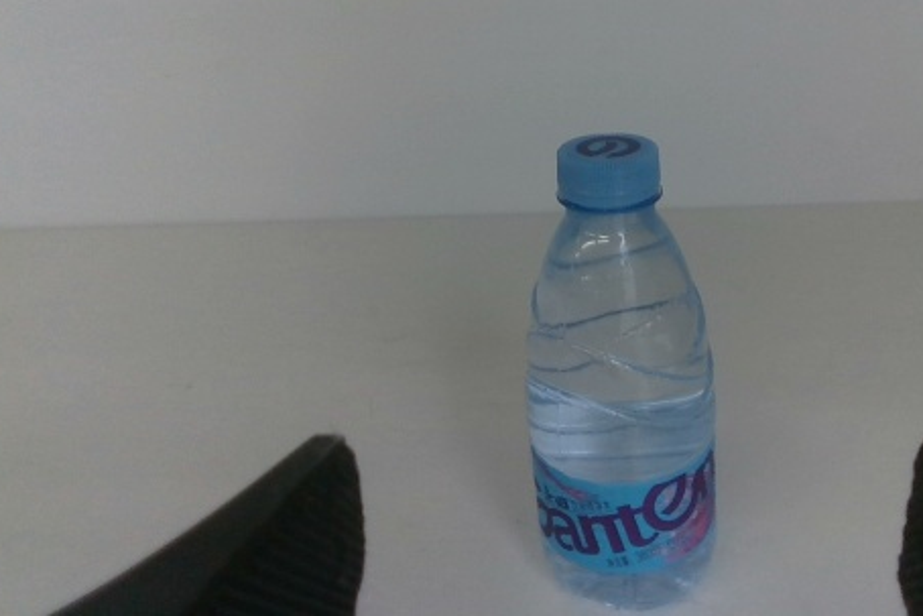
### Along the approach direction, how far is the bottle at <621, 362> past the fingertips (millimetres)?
144 millimetres

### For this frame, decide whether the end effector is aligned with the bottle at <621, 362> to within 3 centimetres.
no

